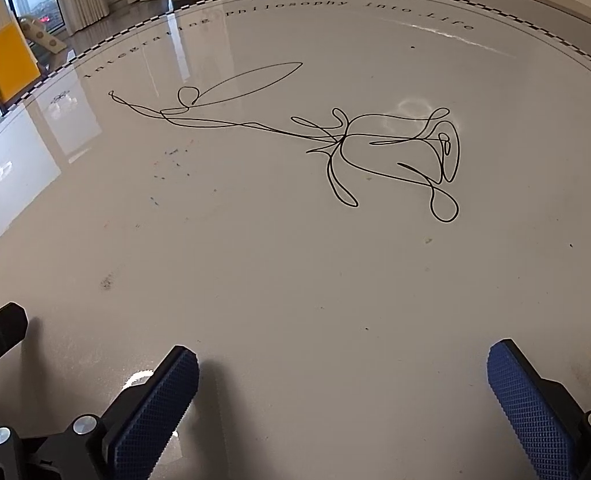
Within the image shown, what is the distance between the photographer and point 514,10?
2.420 feet

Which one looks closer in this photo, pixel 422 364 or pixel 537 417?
pixel 537 417

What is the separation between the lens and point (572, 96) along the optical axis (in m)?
0.19

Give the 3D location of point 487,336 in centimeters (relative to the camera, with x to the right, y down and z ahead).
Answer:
(6.2, 3.1, 10.0)

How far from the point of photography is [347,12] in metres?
0.31

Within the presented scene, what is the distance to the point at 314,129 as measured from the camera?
0.580ft

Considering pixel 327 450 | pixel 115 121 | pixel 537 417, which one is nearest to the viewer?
pixel 537 417

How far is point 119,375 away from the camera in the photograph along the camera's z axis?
108 mm

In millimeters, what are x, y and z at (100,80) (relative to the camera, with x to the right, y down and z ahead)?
(-194, -153, 282)

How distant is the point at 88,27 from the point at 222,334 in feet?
11.73

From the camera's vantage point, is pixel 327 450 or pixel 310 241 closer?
pixel 327 450

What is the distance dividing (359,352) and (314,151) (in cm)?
9.9

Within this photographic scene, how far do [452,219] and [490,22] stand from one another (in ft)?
1.05

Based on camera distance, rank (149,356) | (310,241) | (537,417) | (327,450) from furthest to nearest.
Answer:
(310,241) > (149,356) > (327,450) > (537,417)

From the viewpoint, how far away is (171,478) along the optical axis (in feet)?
0.28

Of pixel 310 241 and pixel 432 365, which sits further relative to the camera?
pixel 310 241

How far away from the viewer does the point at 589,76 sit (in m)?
0.22

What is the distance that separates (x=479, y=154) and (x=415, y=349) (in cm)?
10.7

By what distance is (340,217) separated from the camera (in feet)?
0.45

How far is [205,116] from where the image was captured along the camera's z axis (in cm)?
19.9

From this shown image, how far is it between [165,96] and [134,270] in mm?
148

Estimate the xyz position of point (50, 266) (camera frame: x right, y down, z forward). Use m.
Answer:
(-0.121, 0.012, 0.143)

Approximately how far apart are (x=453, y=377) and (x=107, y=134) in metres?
0.24
